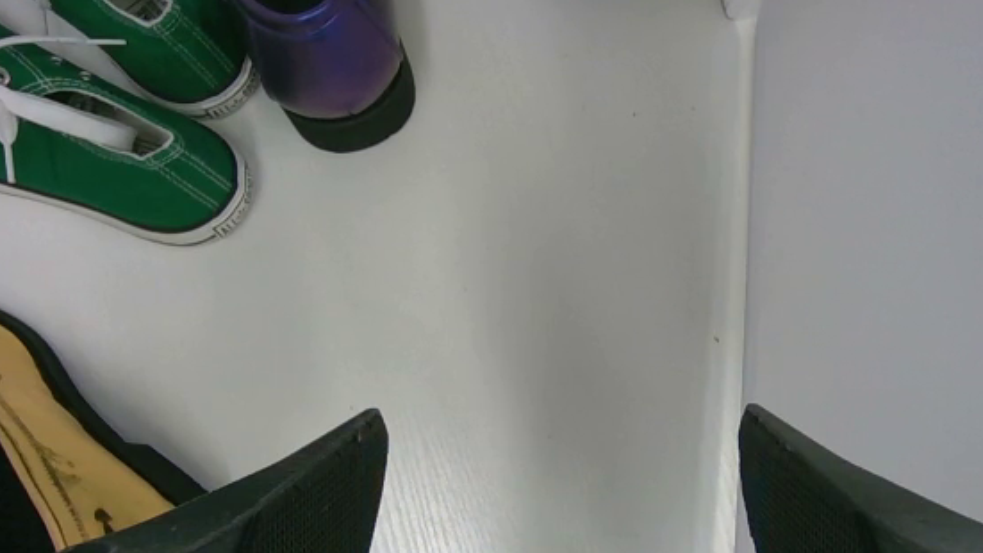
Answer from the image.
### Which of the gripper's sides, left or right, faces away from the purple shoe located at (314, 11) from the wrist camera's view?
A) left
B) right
B

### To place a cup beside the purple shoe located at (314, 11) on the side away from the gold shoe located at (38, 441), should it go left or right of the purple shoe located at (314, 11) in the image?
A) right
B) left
A

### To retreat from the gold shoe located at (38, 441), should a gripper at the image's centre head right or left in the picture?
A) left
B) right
B

